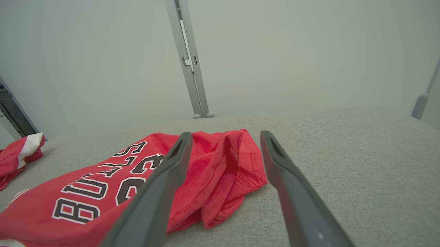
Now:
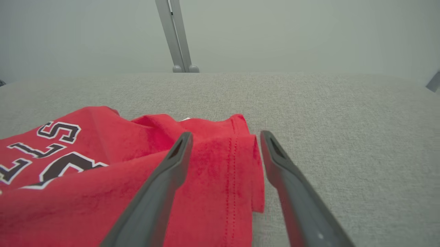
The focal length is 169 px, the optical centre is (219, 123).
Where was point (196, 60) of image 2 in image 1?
[213, 108]
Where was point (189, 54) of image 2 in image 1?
[207, 104]
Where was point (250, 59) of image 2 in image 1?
[257, 104]
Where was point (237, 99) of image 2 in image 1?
[257, 131]
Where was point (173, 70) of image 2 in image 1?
[193, 117]
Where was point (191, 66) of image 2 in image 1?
[208, 114]
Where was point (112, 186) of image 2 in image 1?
[203, 173]
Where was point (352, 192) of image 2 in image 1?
[348, 178]
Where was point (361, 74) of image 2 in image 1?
[346, 107]
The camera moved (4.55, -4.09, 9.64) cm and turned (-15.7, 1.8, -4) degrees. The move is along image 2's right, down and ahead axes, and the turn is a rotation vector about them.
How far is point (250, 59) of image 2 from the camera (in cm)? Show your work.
In image 1: (257, 104)
Lens distortion: small
Without the rotation = (257, 104) rotated by (15.7, -1.8, 4) degrees = (257, 57)
Shift in x = 257 - 250 = 7 px, too small to triangulate
Depth by eye ≈ 61.6 cm
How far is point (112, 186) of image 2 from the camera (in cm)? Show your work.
In image 1: (203, 173)
Lens distortion: small
Without the rotation = (203, 173) rotated by (15.7, -1.8, 4) degrees = (197, 124)
Shift in x = 197 - 112 = 85 px
Pixels from centre = 197 - 219 = -22 px
Depth = (focal length · move right - pixels from centre · move ahead) / shift = (169 · 4.55 - (-22) · 9.64) / 85 = (768.95 - (-212.08)) / 85 = 981.03 / 85 = 11.5 cm
